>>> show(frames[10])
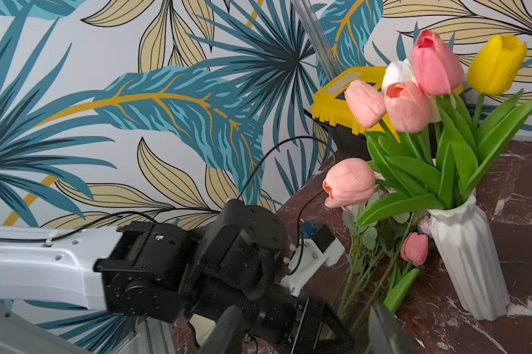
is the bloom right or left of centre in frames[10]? right
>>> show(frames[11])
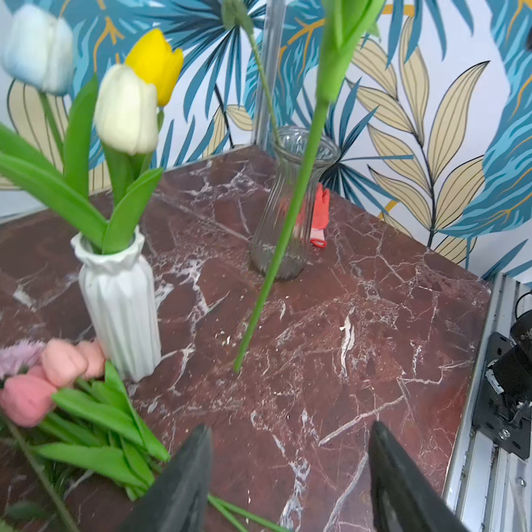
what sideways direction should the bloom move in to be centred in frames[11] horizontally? right
